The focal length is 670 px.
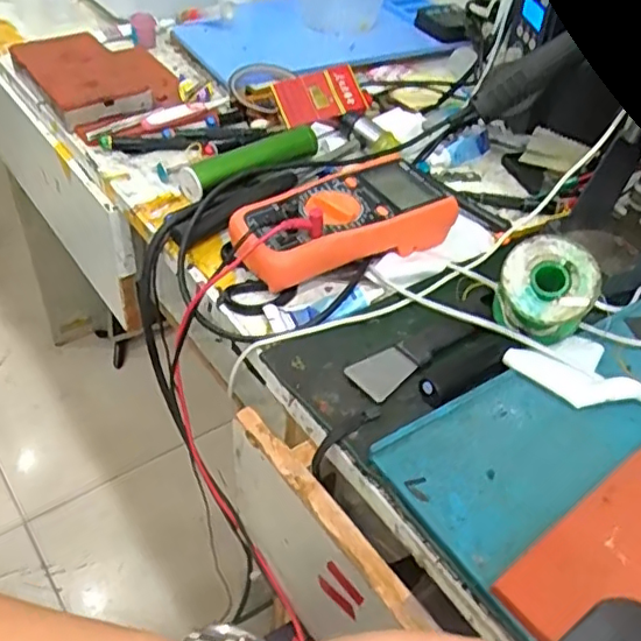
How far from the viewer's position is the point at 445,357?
0.484 m

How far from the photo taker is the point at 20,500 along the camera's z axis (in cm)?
125.9

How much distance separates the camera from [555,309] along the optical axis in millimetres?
452

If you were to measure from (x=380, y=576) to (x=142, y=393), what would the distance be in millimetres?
1144

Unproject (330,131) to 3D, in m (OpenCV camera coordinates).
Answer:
(0.010, -0.199, 0.707)

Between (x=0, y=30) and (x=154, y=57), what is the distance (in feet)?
0.630

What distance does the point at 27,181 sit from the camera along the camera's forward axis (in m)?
1.067

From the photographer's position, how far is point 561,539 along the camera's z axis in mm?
376

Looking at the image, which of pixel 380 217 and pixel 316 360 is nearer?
pixel 316 360

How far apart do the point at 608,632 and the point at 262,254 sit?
0.345m

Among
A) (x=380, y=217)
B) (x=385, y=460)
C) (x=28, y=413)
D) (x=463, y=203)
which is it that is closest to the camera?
(x=385, y=460)

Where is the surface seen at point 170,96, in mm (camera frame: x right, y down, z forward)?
(-173, -260, 780)

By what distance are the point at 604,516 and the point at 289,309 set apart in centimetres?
26.4

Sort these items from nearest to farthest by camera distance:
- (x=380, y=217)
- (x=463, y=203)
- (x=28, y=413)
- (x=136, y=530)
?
(x=380, y=217)
(x=463, y=203)
(x=136, y=530)
(x=28, y=413)

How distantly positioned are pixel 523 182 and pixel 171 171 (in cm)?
35.9

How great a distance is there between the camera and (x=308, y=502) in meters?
0.431

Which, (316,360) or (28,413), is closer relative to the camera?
(316,360)

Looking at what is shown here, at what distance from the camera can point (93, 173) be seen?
2.228 ft

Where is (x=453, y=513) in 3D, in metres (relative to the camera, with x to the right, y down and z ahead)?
(0.078, 0.112, 0.392)

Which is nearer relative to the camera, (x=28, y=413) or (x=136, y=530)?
(x=136, y=530)

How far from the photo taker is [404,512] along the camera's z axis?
0.400 metres

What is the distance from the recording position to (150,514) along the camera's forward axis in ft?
4.130

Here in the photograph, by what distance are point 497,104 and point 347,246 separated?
24.1 centimetres
